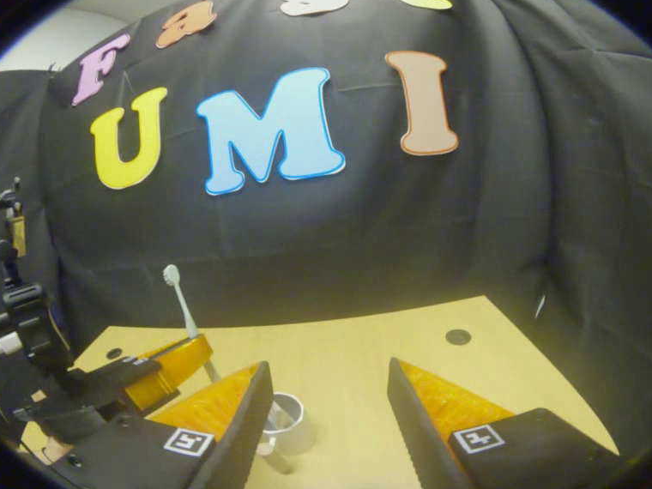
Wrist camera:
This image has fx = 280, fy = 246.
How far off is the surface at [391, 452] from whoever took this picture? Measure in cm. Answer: 26.3 cm
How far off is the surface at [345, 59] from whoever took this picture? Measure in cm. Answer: 51.8 cm
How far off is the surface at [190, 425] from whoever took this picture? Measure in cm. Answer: 7.3 cm
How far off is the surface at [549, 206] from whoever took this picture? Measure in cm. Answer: 56.0 cm
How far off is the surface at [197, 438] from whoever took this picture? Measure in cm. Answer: 6.0 cm
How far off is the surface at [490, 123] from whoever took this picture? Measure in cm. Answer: 52.2 cm
